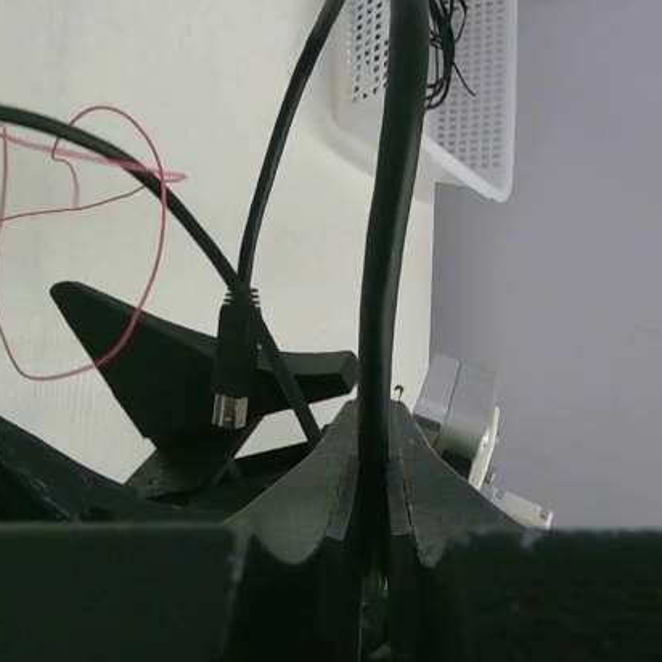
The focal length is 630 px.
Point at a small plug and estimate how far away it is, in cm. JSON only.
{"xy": [237, 341], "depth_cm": 24.0}
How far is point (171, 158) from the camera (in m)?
0.465
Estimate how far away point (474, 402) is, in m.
0.202
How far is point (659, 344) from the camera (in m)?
0.735
